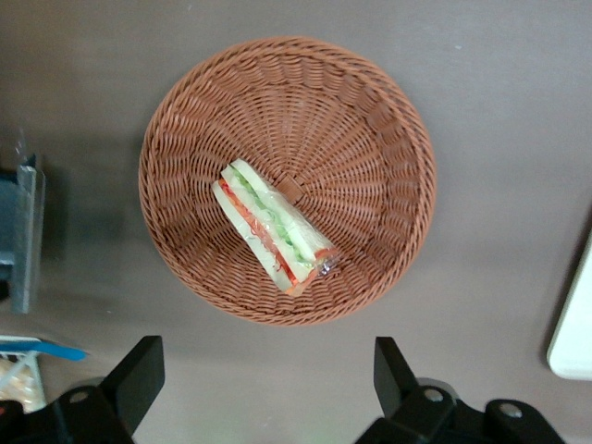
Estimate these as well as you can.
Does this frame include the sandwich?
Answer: Yes.
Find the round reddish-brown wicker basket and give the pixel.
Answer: column 370, row 120
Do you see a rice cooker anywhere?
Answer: No.
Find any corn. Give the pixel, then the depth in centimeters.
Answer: The camera can't see the corn from here.
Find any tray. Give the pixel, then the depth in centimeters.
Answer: column 574, row 333, 45 cm
